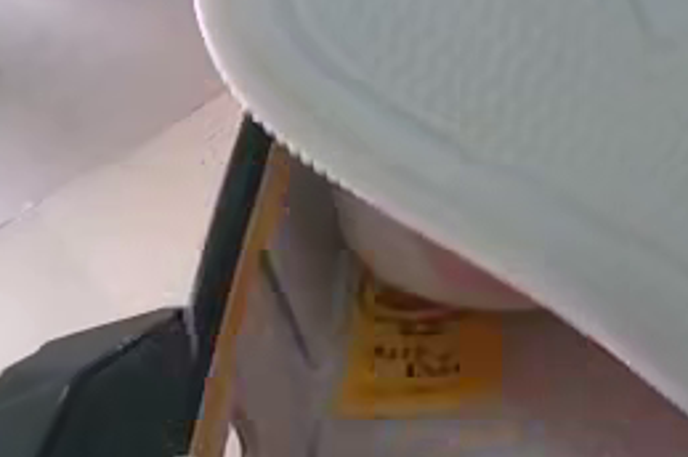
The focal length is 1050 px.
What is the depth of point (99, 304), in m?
0.287
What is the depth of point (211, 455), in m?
0.180
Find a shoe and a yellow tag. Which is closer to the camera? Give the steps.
Shoe: pixel (492, 25), depth: about 15.0 cm
Yellow tag: pixel (421, 357), depth: about 24.5 cm
Comparison: 15.0 < 24.5
Closer: shoe
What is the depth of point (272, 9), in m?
0.142
